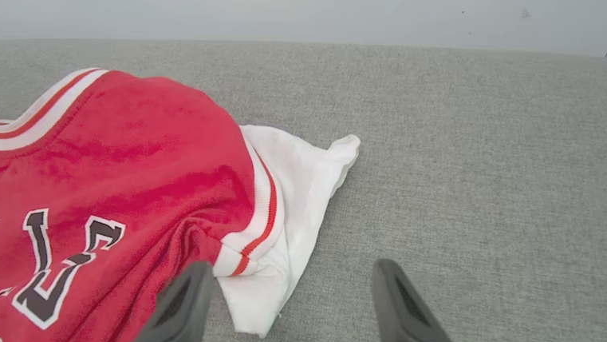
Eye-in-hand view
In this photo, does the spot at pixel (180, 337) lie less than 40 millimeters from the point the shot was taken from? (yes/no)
No.

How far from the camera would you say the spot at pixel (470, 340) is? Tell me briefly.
Looks like 173 millimeters.

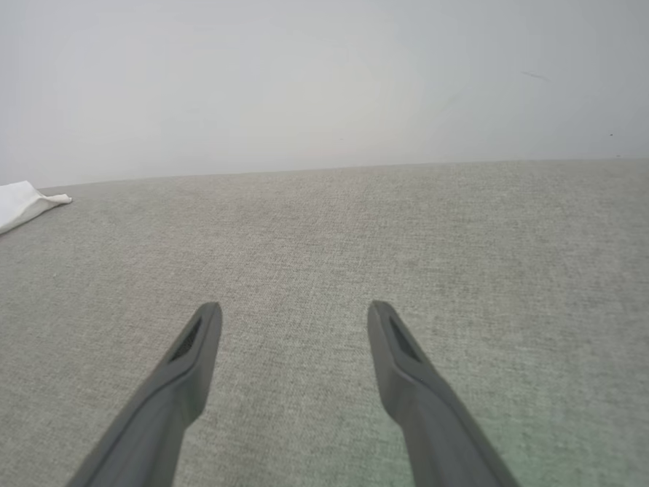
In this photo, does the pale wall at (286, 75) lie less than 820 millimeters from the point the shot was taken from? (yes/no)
Yes.

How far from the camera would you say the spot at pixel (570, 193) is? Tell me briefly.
Looks like 226 millimeters.

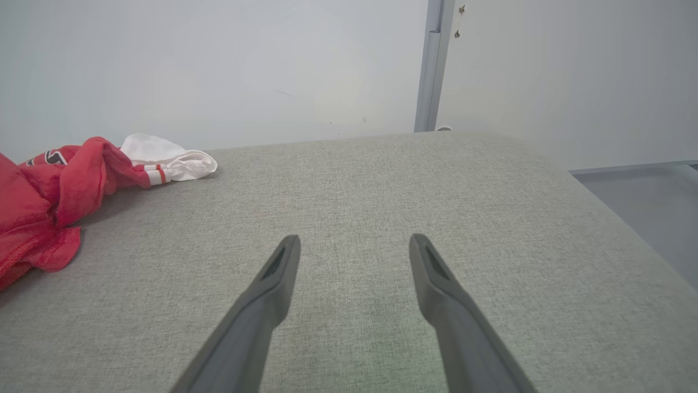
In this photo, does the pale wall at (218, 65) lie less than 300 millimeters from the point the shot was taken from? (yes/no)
No.

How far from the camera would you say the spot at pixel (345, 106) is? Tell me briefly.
Looks like 511 millimeters.

